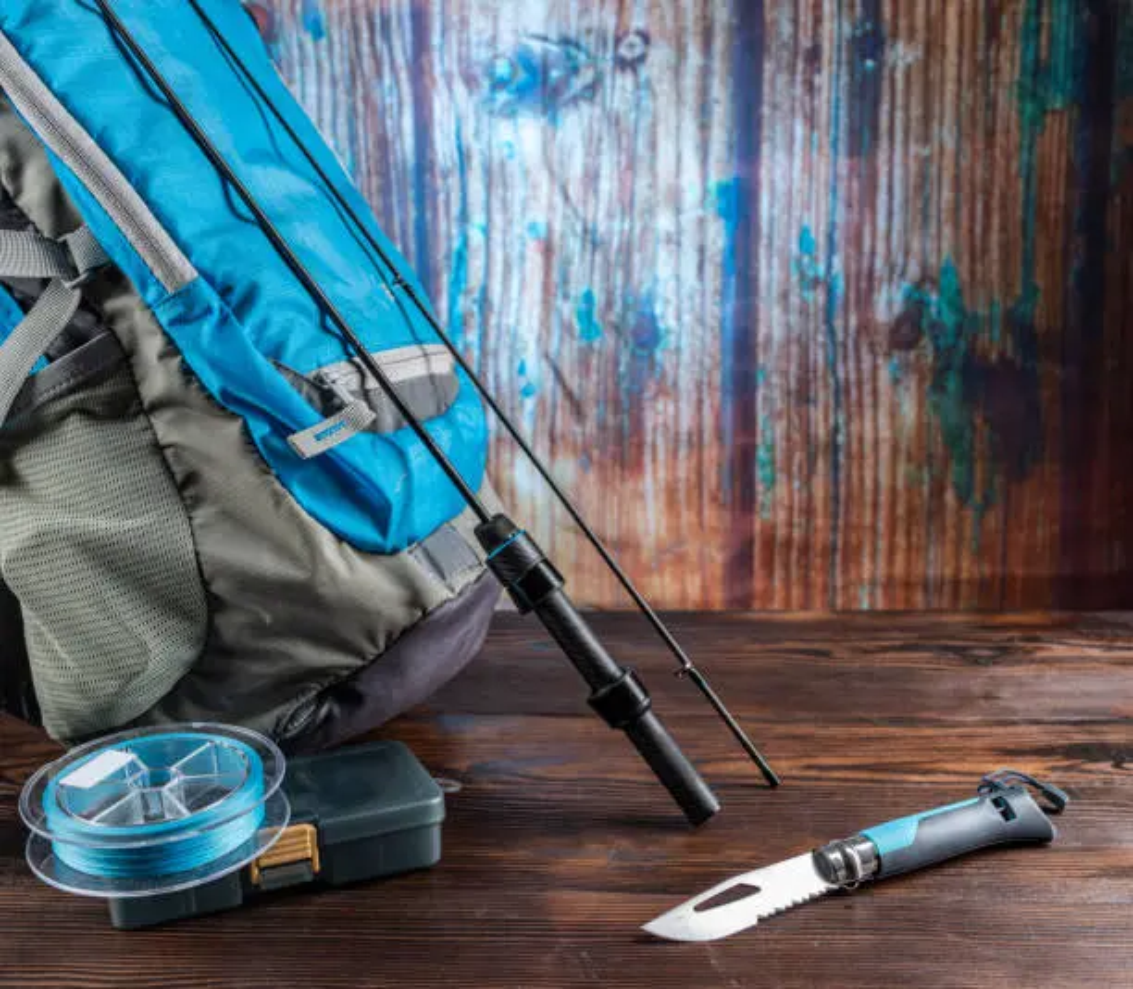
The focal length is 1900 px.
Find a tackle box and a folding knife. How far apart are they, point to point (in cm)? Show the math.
Tackle box: at (324, 834), depth ≈ 75.8 cm
Folding knife: at (871, 858), depth ≈ 76.4 cm
Offset in the image plane ≈ 21.9 cm
Depth offset = 76.4 − 75.8 = 0.6 cm
Distance = √(offset in the image plane² + depth offset²) = √(21.9² + 0.6²) = 21.9 cm
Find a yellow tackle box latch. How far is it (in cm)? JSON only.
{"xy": [287, 860], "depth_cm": 75.2}
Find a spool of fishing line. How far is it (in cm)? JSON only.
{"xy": [154, 810], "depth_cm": 75.6}
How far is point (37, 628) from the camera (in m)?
0.810
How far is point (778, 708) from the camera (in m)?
0.937
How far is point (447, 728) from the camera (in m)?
0.918
